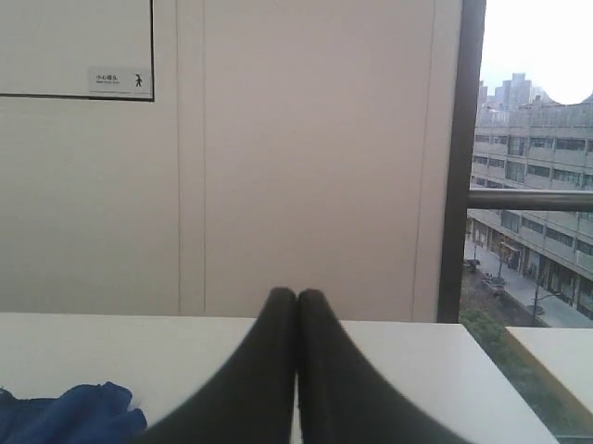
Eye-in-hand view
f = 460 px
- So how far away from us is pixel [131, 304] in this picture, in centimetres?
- roughly 86.9 centimetres
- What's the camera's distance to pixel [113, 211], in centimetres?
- roughly 84.0 centimetres
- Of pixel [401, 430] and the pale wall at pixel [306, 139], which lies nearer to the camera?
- pixel [401, 430]
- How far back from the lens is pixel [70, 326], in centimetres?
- roughly 70.8 centimetres
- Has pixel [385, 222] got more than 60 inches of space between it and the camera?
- no
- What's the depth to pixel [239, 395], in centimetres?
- roughly 7.0 centimetres
